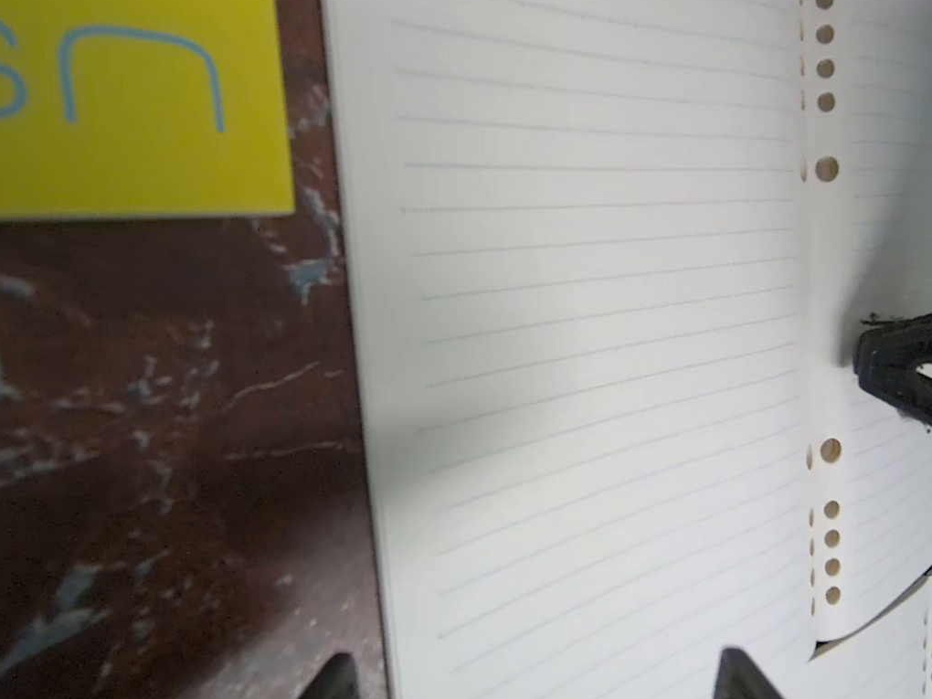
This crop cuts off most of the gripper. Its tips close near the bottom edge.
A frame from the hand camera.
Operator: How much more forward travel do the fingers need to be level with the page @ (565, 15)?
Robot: 9.0 centimetres
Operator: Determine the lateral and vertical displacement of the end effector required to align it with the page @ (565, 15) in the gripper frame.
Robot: right 0.7 centimetres, up 8.4 centimetres
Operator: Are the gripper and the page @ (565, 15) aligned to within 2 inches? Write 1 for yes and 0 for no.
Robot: 0
